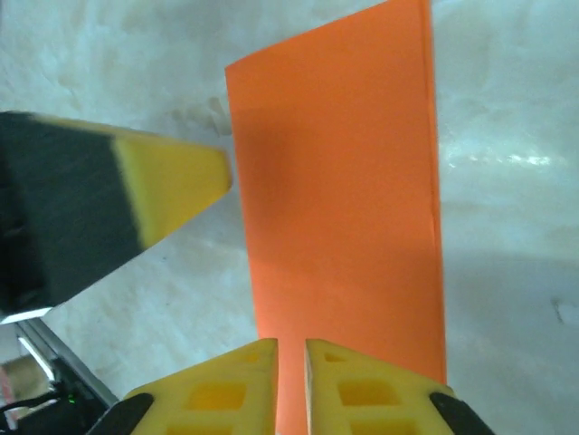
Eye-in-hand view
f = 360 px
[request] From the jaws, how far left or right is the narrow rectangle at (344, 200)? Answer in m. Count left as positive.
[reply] -0.023
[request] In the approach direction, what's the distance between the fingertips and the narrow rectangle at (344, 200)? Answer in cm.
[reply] 7.0
